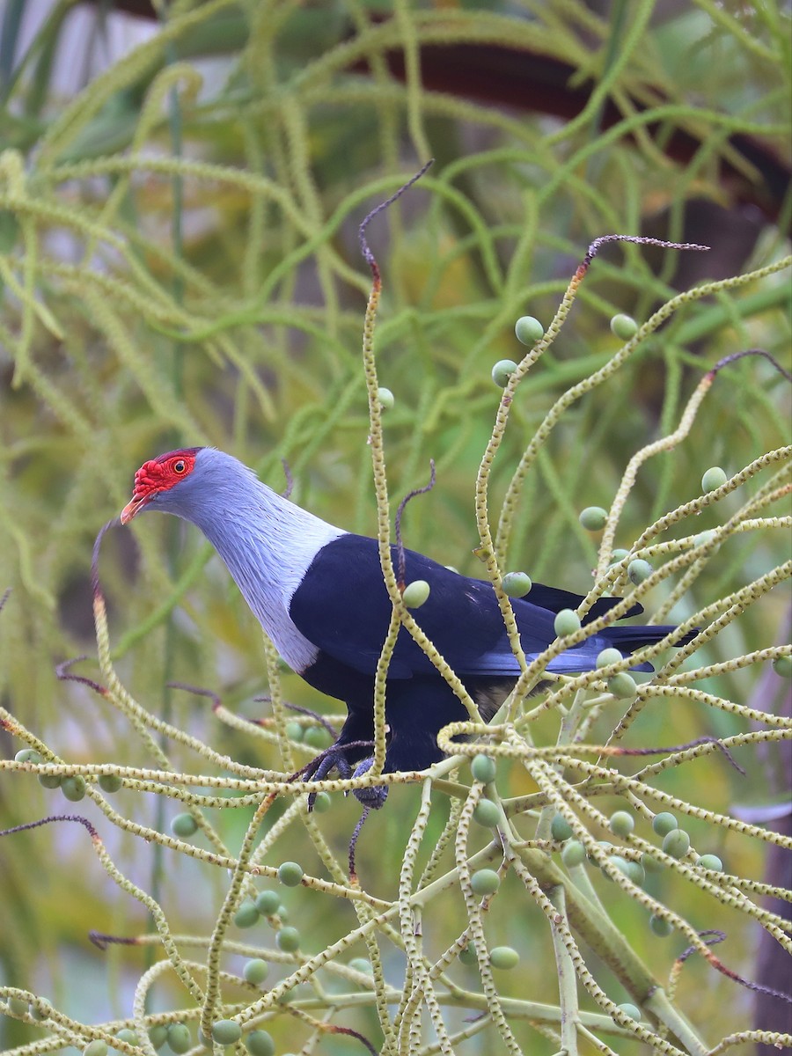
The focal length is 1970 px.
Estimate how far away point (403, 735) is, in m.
0.78
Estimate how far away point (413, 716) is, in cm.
78.5
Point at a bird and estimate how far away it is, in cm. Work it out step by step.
Location: (355, 612)
Edge pixels: (132, 493), (648, 666)
Apparent size = √((648 − 132)² + (666 − 493)²) = 544 px
Real size ≈ 22.0 cm
Distance = focal length × real size / apparent size = 1970 × 22.0 / 544 = 79.7 cm
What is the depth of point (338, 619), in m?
0.79
